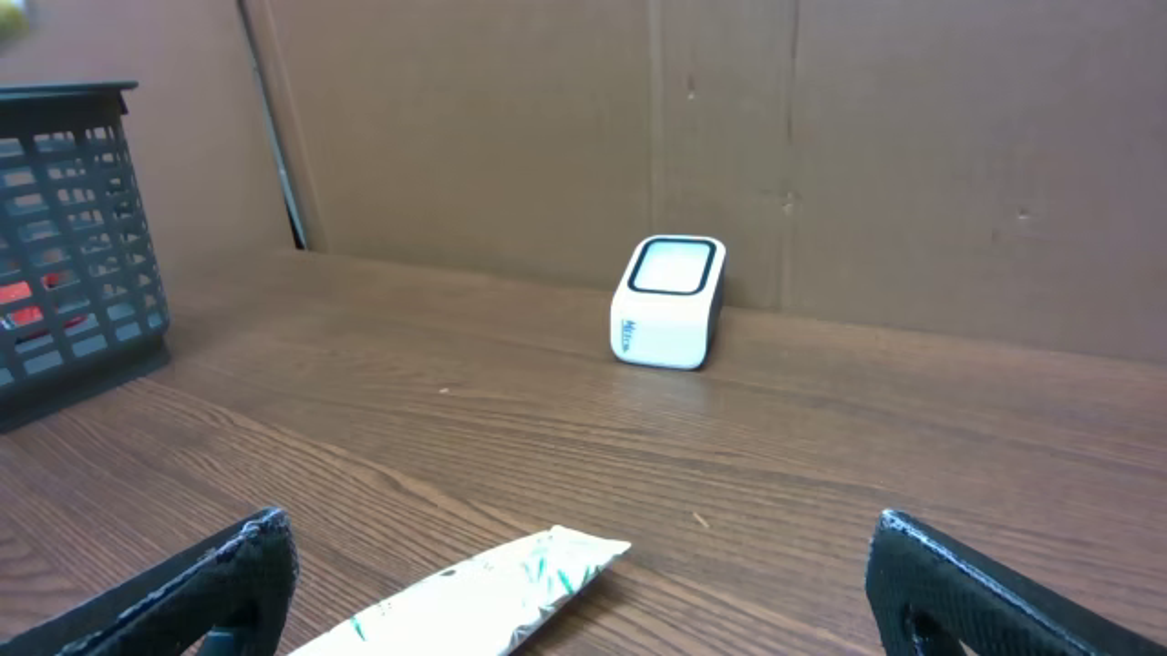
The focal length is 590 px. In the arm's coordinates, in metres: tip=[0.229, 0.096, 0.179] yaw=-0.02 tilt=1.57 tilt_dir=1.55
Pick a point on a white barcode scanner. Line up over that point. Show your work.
White barcode scanner: pixel (666, 303)
Where the gripper would land: below the picture
Offset right in the picture ≈ 0.065 m
Offset up in the picture ≈ 0.411 m
Picture right, in the arm's axes = (cos(yaw), sin(yaw)) = (cos(-0.02), sin(-0.02)) = (1.000, -0.020)
Picture up, in the arm's axes = (-sin(yaw), cos(yaw)) = (0.020, 1.000)
Move = offset right * picture right + offset up * picture up = 0.065 * (1.000, -0.020) + 0.411 * (0.020, 1.000) = (0.073, 0.410) m
Target = tip + move = (0.229, 0.096) + (0.073, 0.410) = (0.302, 0.506) m
Length of the move = sqrt(0.073^2 + 0.410^2) = 0.416 m
Lined up to begin with (within 0.02 m)? 0.416 >= 0.02, so no
